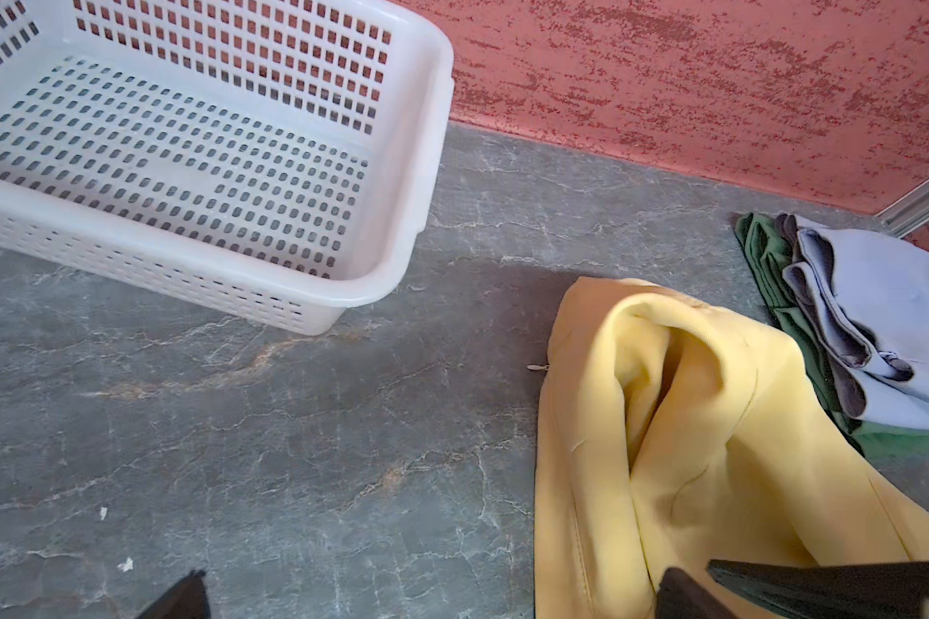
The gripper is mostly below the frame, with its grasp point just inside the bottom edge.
| the white perforated basket at (438,115) up/down from approach axis (gripper frame) | 0.08 m up. |
| range to the yellow skirt at (698,427) | 0.24 m. |
| L/R offset from the fingertips to the yellow skirt at (698,427) | 0.14 m right. |
| the white perforated basket at (438,115) forward distance from tips along the gripper's axis | 0.27 m. |
